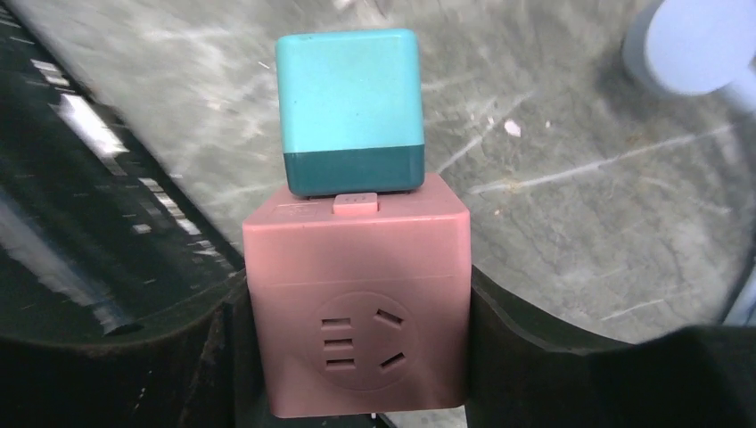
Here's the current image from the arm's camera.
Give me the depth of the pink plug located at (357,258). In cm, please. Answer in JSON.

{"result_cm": 9.6}

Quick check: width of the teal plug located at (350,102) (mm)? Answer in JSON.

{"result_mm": 40}

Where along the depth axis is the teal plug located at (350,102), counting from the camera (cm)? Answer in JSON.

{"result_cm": 10.7}

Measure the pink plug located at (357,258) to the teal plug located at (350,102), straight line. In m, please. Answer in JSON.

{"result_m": 0.043}

